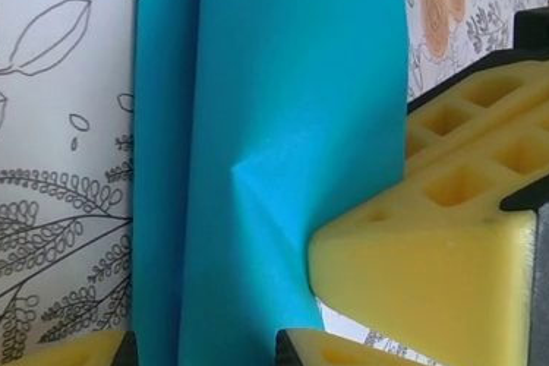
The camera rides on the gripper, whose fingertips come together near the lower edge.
Gripper needs to face the teal paper @ [300, 88]. What's the shift across and up/down, in cm? Roughly is fine. Leave out the unit. Positive means right and down. [+2, -4]
if the hand moves 4 centimeters straight ahead, does it still fall short of the teal paper @ [300, 88]
Return a boolean. False
